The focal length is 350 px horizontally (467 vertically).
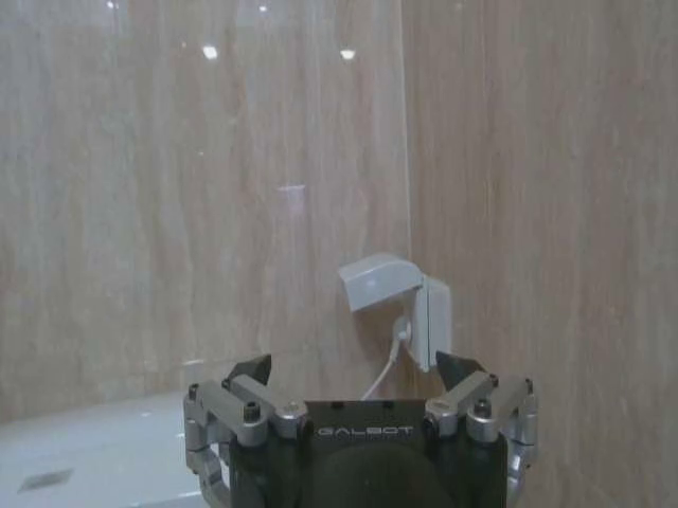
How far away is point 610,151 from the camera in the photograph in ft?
0.782

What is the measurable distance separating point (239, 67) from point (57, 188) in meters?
0.327

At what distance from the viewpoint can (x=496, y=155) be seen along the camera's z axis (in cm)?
36.8

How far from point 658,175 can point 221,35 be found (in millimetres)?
604

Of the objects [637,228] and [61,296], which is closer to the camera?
[637,228]

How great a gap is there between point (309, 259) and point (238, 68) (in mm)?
276

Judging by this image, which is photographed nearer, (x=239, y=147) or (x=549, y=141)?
(x=549, y=141)

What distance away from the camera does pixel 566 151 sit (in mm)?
277

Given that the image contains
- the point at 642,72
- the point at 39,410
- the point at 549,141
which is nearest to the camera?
the point at 642,72

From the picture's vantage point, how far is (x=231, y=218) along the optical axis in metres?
0.575

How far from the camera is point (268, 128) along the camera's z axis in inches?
23.14

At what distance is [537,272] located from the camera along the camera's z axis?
31.5cm

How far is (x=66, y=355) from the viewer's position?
535mm

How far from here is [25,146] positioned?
1.752 ft

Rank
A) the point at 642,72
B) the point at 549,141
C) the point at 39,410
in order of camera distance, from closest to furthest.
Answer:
the point at 642,72, the point at 549,141, the point at 39,410

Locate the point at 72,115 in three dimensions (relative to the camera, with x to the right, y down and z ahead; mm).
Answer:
(-438, -175, 545)

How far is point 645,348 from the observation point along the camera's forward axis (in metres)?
0.221

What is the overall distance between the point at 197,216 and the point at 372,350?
1.137 feet

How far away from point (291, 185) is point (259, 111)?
4.37 inches

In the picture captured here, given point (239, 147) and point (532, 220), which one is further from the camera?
point (239, 147)

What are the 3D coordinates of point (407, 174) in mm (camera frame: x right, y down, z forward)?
(118, -119, 625)

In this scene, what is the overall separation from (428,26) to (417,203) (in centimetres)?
20.7

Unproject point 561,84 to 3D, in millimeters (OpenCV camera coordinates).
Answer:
(180, -109, 278)
